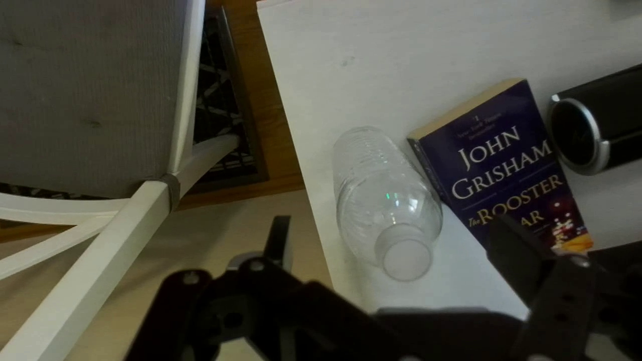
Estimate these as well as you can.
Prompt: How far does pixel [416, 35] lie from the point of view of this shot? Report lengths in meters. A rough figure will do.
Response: 0.33

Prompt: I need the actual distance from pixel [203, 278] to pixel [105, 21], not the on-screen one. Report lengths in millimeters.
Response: 480

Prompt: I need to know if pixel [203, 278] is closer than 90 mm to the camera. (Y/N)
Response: N

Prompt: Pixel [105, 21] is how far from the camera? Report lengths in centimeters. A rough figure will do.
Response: 46

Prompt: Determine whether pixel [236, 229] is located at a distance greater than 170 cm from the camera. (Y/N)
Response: N

